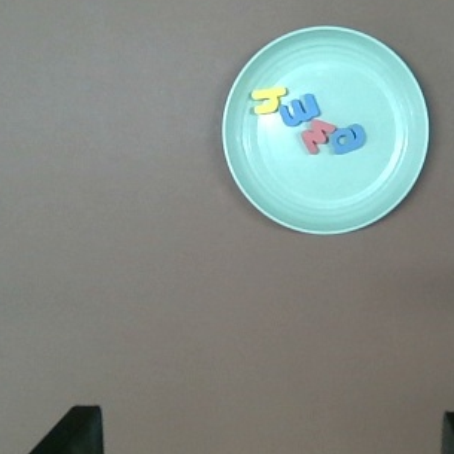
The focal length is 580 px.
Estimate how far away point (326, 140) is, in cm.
57.6
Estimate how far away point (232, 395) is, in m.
0.630
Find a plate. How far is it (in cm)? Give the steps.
Position in the image: (326, 149)
Edge pixels: (325, 27), (325, 234)
Size in the image = 234 - 27 = 207 px
Real size ≈ 19.9 cm
Depth = focal length · real size / size in the image = 580 · 19.9 / 207 = 55.8 cm
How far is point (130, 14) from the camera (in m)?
0.576
